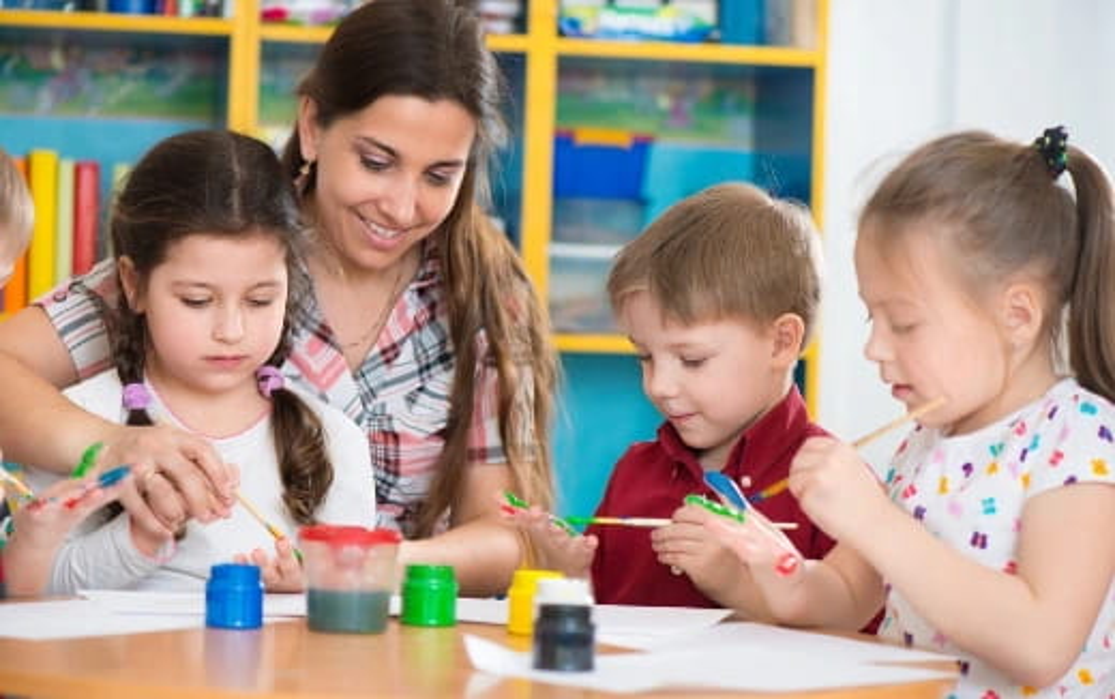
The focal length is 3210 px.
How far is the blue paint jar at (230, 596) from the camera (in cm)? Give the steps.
Edges: (234, 563), (234, 630)
Physical size ≈ 4.0 cm
Size in pixels = 630 - 563 = 67 px
Depth = focal length * physical size / size in pixels = 3210 * 4.0 / 67 = 191.6 cm
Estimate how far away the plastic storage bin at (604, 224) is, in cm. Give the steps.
Edges: (553, 219), (644, 223)
Physical size ≈ 10.4 cm
Size in pixels = sqrt((644 - 553)^2 + (223 - 219)^2) = 91 px
Depth = focal length * physical size / size in pixels = 3210 * 10.4 / 91 = 366.9 cm
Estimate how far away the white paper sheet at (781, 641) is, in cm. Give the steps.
Edges: (657, 643), (953, 658)
Physical size ≈ 18.0 cm
Size in pixels = sqrt((953 - 657)^2 + (658 - 643)^2) = 296 px
Depth = focal length * physical size / size in pixels = 3210 * 18.0 / 296 = 195.2 cm
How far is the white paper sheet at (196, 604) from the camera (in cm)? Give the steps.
Edges: (85, 600), (306, 605)
Physical size ≈ 14.0 cm
Size in pixels = sqrt((306 - 85)^2 + (605 - 600)^2) = 221 px
Depth = focal length * physical size / size in pixels = 3210 * 14.0 / 221 = 203.3 cm
